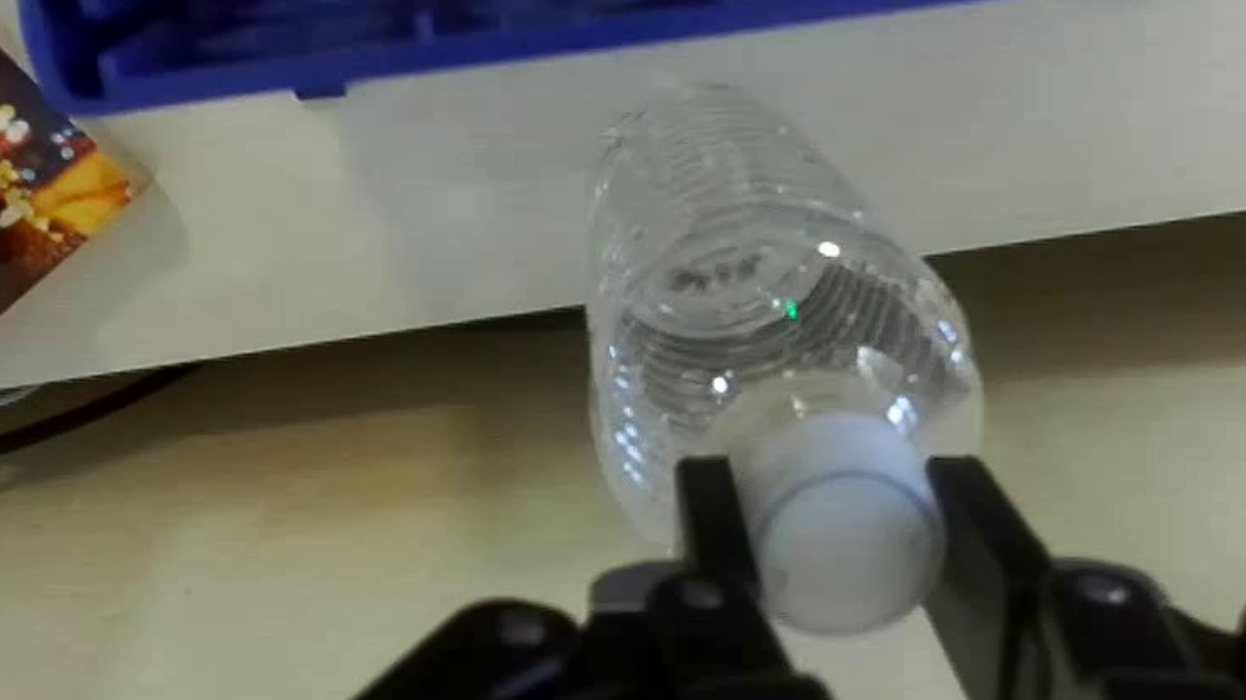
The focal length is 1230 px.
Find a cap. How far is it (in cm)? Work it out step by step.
Position in the image: (843, 517)
Edge pixels: (819, 417), (868, 629)
Size in the image = √((868 - 819)² + (629 - 417)²) = 218 px
Real size ≈ 2.9 cm
Distance = focal length · real size / size in the image = 1230 · 2.9 / 218 = 16.4 cm
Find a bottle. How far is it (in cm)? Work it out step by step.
Position in the image: (783, 353)
Edge pixels: (593, 360), (973, 360)
Size in the image = 973 - 593 = 380 px
Real size ≈ 6.2 cm
Distance = focal length · real size / size in the image = 1230 · 6.2 / 380 = 20.1 cm
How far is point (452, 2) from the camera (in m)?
0.146
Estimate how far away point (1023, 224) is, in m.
0.429
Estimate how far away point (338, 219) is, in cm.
40.4
